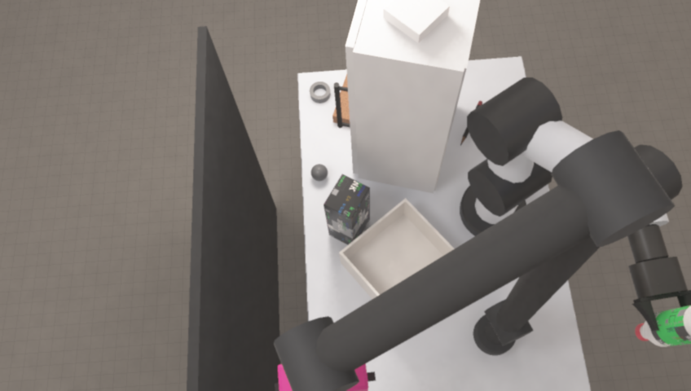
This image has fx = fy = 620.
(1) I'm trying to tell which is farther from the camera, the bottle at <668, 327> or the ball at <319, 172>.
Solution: ball
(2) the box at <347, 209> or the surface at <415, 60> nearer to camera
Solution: surface at <415, 60>
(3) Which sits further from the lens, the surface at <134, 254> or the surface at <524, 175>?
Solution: surface at <134, 254>
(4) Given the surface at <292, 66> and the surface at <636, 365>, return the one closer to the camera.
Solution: surface at <636, 365>
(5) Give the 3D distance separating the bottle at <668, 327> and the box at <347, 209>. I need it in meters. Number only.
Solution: 0.58
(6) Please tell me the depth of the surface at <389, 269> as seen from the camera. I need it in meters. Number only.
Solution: 1.35
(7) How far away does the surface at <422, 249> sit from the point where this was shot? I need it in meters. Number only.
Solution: 1.37
